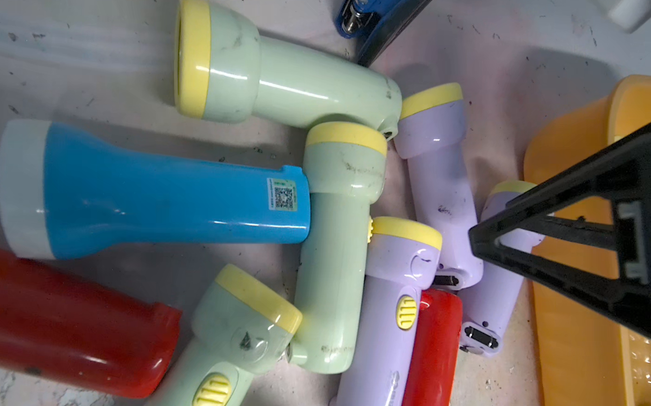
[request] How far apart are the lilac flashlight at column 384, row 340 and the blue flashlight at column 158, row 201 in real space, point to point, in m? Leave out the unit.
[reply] 0.128
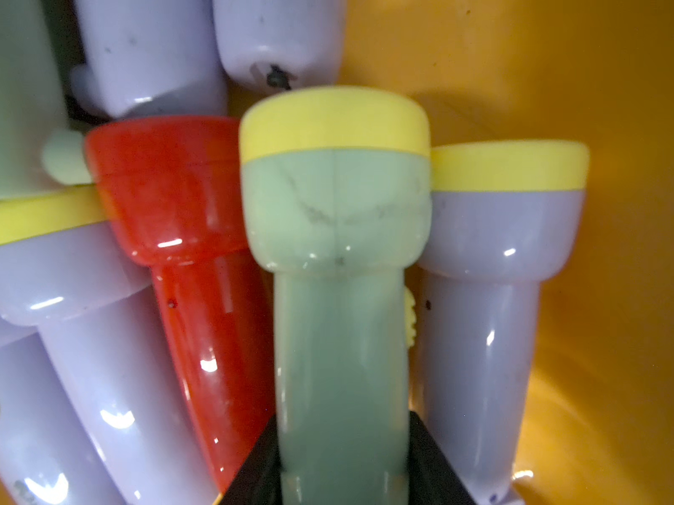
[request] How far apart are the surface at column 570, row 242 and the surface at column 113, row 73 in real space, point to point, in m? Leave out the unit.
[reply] 0.125
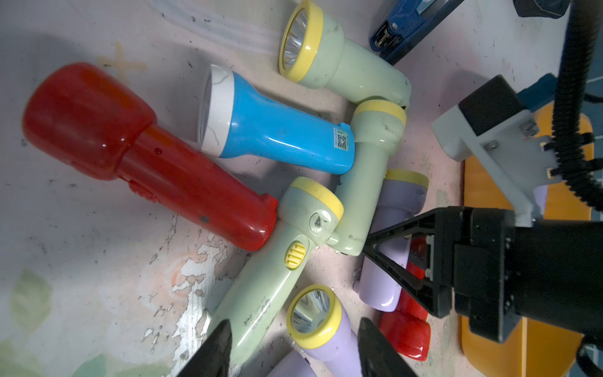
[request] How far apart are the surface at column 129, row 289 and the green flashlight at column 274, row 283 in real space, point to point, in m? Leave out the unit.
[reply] 0.092
